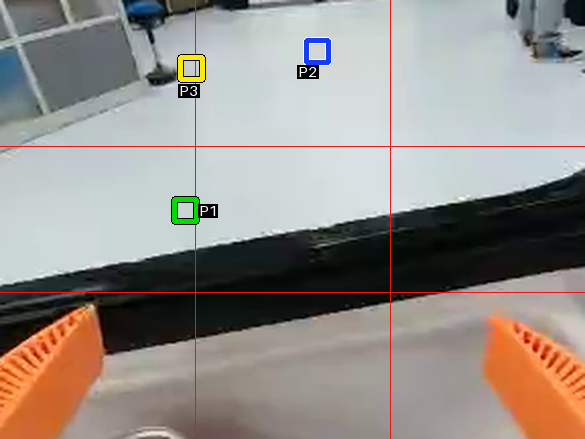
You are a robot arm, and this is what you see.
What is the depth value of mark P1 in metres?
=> 2.14 m
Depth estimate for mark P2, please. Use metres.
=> 4.48 m
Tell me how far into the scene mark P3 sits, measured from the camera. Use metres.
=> 4.89 m
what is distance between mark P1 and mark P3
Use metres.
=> 3.18 m
